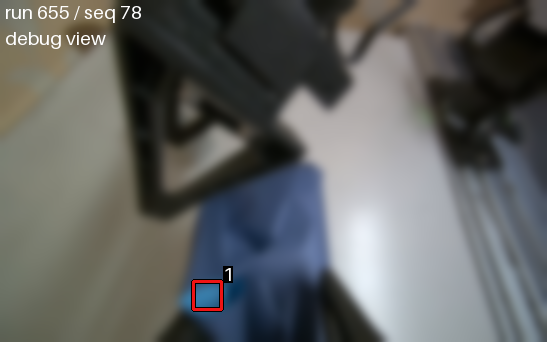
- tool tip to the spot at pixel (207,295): 3 centimetres
